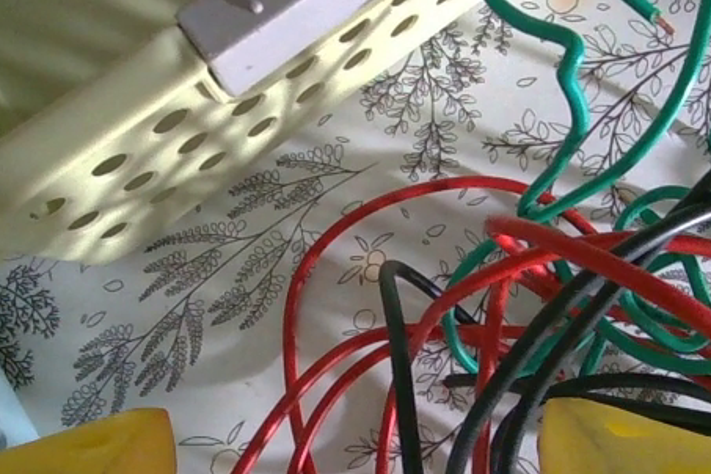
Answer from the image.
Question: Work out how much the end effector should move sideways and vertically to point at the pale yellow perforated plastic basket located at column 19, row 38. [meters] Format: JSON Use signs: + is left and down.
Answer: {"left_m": 0.102, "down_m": -0.038}

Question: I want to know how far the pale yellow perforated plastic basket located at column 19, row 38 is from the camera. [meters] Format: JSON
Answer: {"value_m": 0.187}

